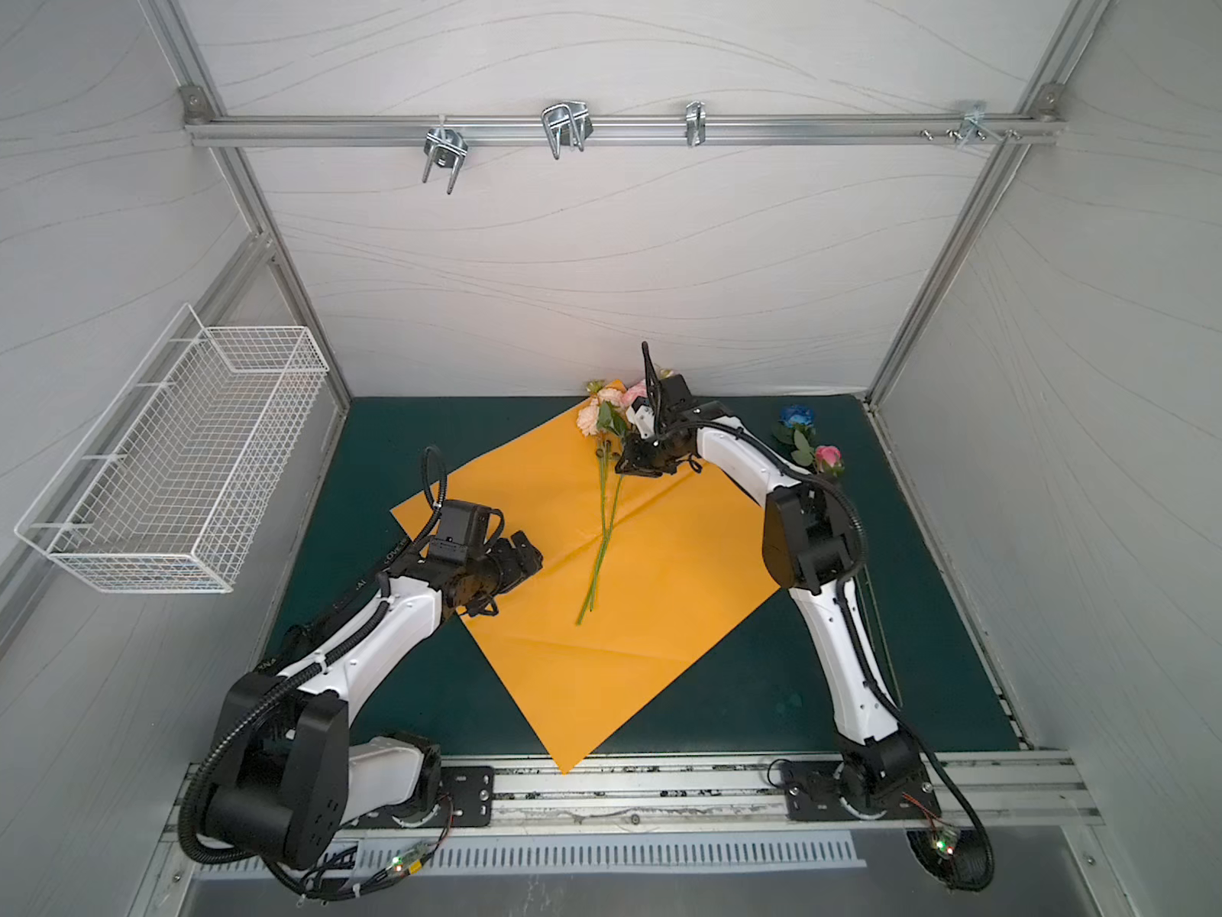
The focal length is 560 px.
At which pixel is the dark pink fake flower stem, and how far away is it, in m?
(829, 458), 1.087 m
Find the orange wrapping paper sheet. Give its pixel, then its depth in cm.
(636, 572), 103.3 cm
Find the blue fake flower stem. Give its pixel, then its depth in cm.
(796, 429), 114.7 cm
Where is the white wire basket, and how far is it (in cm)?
(169, 487), 69.6 cm
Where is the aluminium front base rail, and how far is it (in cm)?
(639, 797), 76.5 cm
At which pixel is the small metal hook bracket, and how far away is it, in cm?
(696, 130), 79.8 cm
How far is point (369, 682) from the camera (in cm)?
49.4
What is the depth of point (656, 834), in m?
0.729
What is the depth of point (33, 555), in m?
0.540
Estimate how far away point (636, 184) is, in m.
0.908
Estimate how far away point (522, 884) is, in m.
0.696
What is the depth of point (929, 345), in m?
1.111
